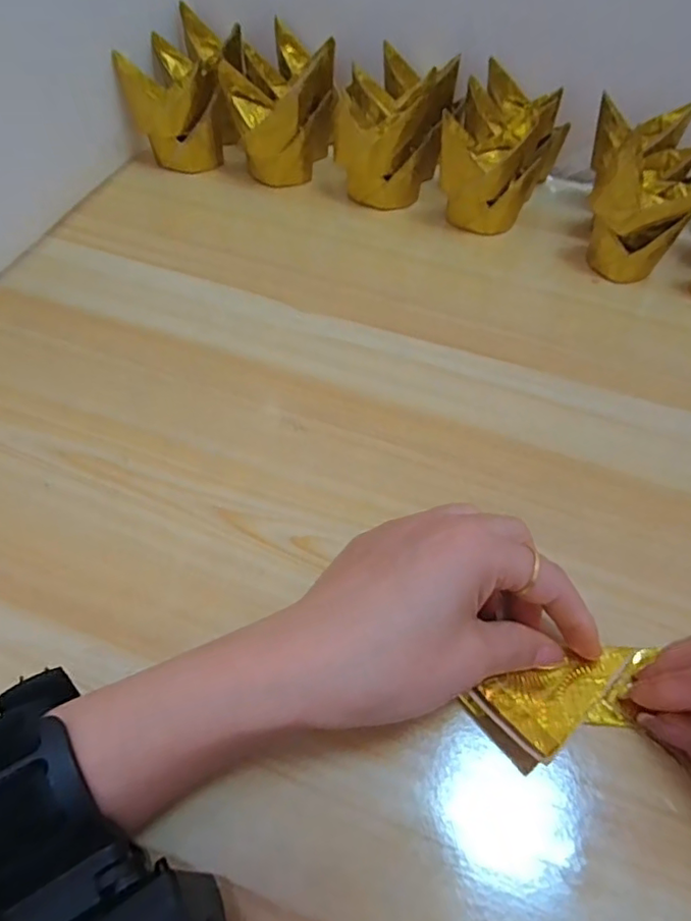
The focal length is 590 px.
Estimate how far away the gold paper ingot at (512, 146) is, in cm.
40.2
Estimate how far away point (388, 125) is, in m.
0.381
